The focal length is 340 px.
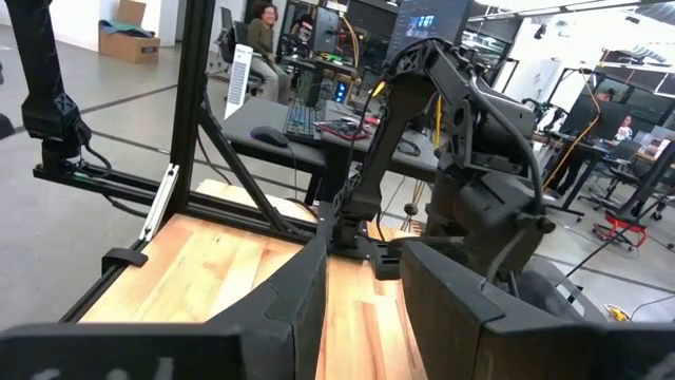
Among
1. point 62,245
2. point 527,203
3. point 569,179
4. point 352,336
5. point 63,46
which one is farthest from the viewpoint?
point 63,46

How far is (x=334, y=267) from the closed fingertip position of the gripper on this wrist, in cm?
60.5

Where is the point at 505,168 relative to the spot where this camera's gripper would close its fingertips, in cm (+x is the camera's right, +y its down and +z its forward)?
(15.4, -4.1, 22.0)

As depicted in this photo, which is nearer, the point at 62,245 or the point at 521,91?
the point at 62,245

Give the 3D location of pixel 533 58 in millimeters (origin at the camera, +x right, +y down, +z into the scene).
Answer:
(2776, -1873, 4755)

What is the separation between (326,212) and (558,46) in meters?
5.235

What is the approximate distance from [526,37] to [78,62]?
19.246 feet

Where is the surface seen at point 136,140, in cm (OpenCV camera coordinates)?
(-162.3, -41.6, 276.6)

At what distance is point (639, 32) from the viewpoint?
4.160 metres

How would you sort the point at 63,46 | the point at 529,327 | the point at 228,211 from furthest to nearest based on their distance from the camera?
the point at 63,46 → the point at 228,211 → the point at 529,327

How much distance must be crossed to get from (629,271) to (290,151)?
11.878ft

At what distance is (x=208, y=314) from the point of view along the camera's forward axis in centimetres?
51.0

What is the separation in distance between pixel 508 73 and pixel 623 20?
1.345m

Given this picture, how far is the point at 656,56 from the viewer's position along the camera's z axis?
13.625 ft

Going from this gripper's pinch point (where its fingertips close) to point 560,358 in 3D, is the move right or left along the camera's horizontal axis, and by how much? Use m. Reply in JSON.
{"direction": "right", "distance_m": 0.018}

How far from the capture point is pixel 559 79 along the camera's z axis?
14.519 ft

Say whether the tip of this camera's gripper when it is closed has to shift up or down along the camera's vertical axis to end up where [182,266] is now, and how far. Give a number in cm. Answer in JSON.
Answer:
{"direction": "down", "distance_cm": 10.8}

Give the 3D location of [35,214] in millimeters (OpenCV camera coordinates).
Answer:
(-1539, 117, 1733)

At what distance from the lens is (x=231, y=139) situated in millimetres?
1002

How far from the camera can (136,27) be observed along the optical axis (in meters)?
4.779

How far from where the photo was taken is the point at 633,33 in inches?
165.02

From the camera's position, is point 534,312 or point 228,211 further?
point 228,211

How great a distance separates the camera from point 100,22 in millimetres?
4441

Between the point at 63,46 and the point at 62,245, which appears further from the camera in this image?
the point at 63,46

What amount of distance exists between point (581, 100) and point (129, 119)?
4.533 metres

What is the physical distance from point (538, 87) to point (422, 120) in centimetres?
440.0

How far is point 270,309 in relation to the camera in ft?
0.201
